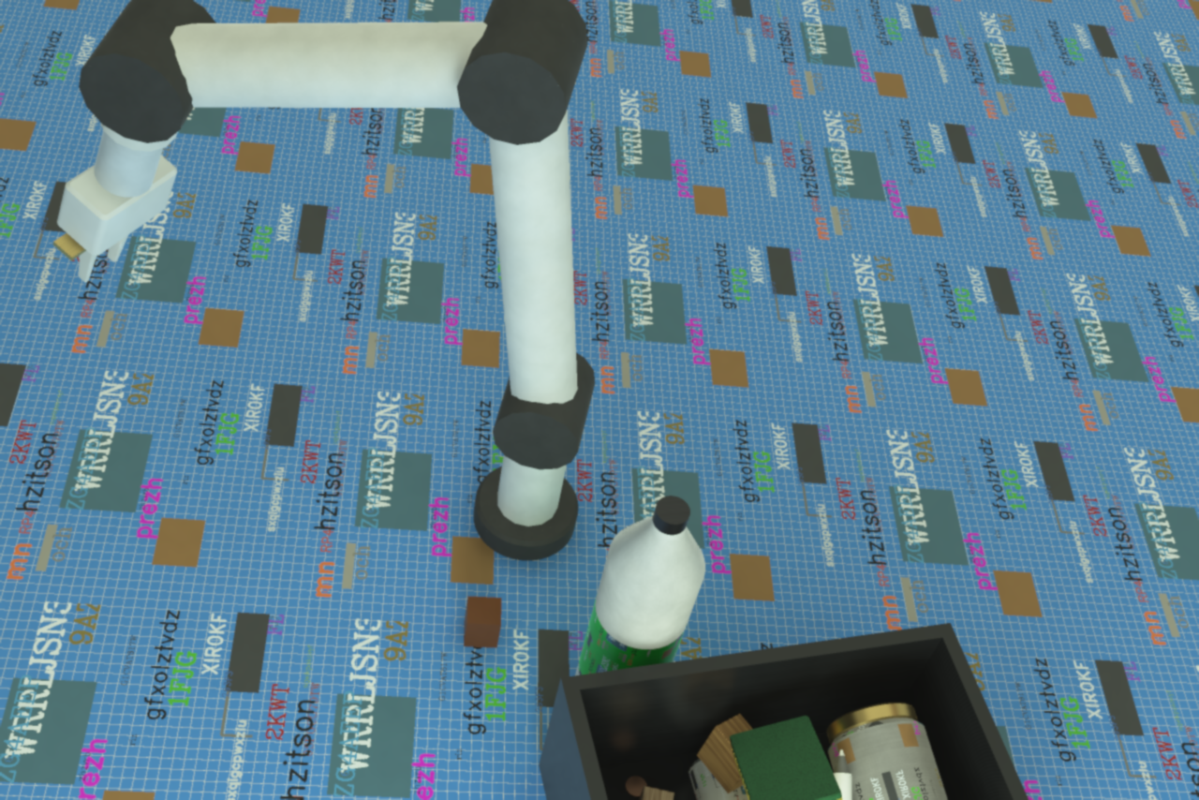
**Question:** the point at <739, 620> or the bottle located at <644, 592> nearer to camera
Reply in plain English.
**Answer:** In the depth comparison of the point at <739, 620> and the bottle located at <644, 592>, the closer one is the bottle located at <644, 592>.

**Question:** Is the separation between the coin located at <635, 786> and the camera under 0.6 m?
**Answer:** No.

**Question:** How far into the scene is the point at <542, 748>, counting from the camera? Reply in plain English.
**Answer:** Judging by eye, the point at <542, 748> is 1.40 m from the camera.

